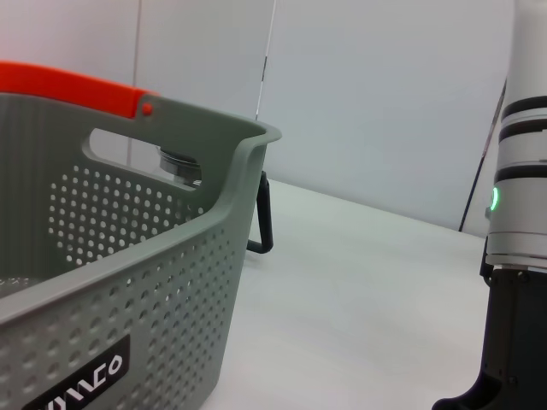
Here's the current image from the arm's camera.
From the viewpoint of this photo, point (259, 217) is 58 centimetres away.
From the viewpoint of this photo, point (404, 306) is 56 centimetres away.
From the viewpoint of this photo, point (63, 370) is 20 centimetres away.
